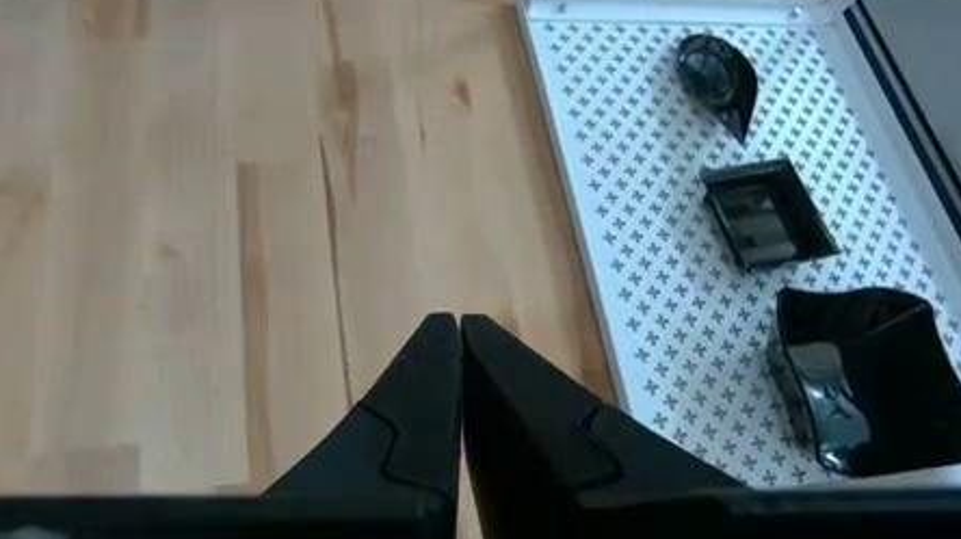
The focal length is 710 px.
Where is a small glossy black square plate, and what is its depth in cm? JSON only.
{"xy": [760, 202], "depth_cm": 39.1}
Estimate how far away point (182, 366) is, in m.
0.31
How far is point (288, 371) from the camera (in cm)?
31.4
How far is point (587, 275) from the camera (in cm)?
36.1
